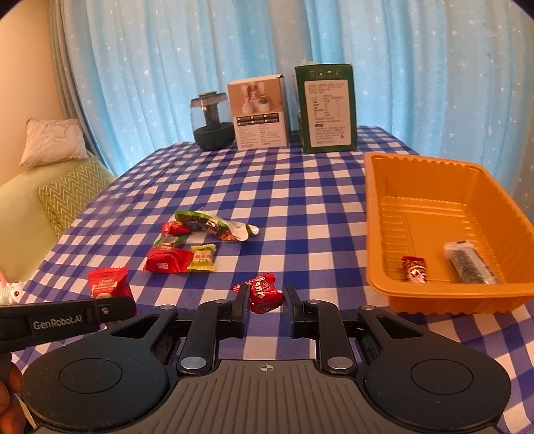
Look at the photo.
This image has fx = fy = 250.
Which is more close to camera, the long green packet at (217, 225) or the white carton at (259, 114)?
the long green packet
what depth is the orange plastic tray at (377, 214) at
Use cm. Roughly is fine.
22 centimetres
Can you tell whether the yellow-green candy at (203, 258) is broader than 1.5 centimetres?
yes
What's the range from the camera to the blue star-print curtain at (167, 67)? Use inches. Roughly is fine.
33 inches
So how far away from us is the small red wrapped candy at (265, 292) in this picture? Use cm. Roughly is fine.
13 centimetres
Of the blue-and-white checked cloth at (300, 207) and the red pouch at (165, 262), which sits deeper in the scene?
the blue-and-white checked cloth
